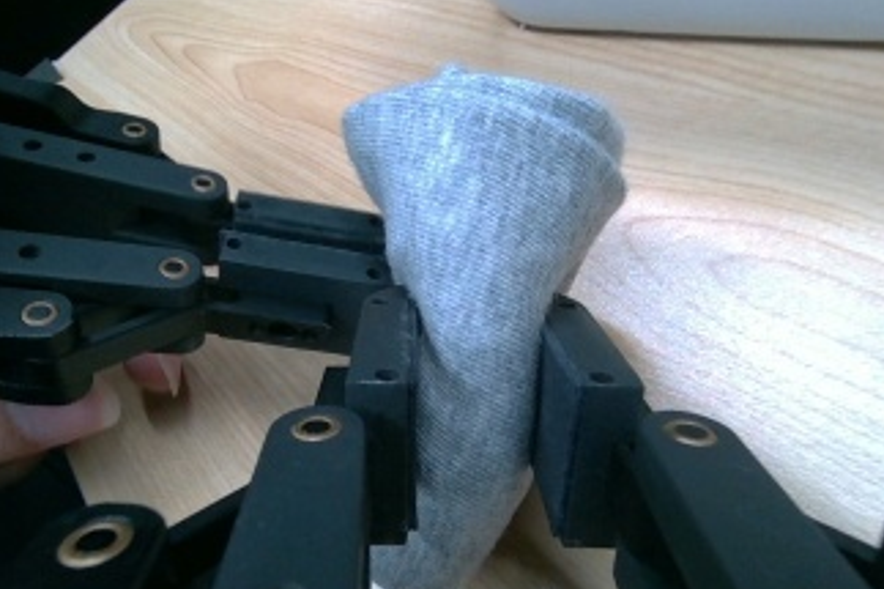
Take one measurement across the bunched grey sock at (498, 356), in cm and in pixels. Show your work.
Real span ≈ 6.2 cm
Opposite edges: (480, 75), (509, 518)
Span in the image = √((509 − 480)² + (518 − 75)²) = 444 px
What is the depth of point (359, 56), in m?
0.225
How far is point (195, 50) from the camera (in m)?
0.291
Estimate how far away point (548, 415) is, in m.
0.080
